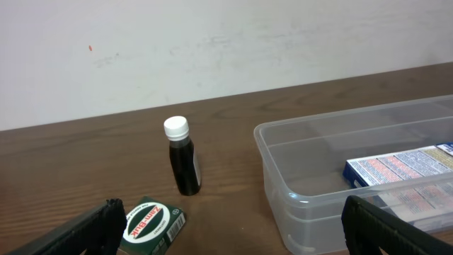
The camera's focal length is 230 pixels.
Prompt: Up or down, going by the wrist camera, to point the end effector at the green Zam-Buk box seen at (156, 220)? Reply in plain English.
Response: To be aimed dead at the green Zam-Buk box seen at (156, 220), I should move in my camera view down.

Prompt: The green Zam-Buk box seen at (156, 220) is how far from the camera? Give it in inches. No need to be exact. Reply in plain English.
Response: Along the camera's viewing axis, the green Zam-Buk box seen at (156, 220) is 11 in out.

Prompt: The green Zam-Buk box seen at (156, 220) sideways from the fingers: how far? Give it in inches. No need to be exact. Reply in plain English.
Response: The left-right offset of the green Zam-Buk box seen at (156, 220) with respect to the end effector is 3 in to the left.

